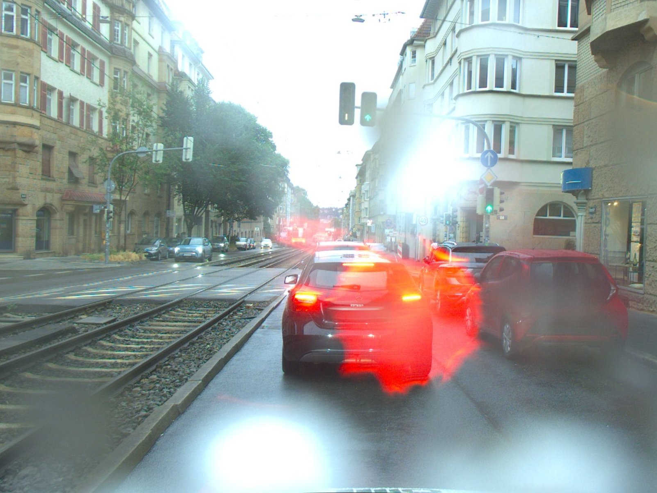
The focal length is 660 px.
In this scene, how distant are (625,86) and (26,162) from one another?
29950 millimetres

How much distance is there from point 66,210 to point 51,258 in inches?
130

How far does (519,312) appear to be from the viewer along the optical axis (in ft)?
28.8

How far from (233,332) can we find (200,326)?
69.7 inches

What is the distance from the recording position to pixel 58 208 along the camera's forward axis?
3921 cm

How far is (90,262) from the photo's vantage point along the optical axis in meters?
37.0

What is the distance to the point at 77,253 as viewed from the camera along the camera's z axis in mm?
42598

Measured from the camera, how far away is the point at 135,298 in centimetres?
1633

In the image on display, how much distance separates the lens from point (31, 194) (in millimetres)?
35884

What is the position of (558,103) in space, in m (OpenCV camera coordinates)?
(11.89, -7.04, 33.78)

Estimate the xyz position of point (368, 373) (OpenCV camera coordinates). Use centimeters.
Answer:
(44, 133, 727)

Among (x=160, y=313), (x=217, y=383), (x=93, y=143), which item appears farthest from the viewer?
(x=93, y=143)

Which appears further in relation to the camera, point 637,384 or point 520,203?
point 520,203

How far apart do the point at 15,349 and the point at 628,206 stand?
14.4m

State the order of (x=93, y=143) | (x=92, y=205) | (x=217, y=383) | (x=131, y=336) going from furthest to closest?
(x=92, y=205) → (x=93, y=143) → (x=131, y=336) → (x=217, y=383)

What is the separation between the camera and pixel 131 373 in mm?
7489

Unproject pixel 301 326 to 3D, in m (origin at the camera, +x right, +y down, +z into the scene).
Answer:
(-0.30, 0.85, 7.41)

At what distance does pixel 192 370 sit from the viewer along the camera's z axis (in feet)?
25.3

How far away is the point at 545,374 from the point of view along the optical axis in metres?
8.59

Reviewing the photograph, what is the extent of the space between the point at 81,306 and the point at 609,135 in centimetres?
1323

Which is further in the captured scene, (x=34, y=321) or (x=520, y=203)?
(x=520, y=203)

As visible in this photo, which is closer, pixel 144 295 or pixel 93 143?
pixel 144 295

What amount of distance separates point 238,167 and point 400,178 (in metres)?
14.3
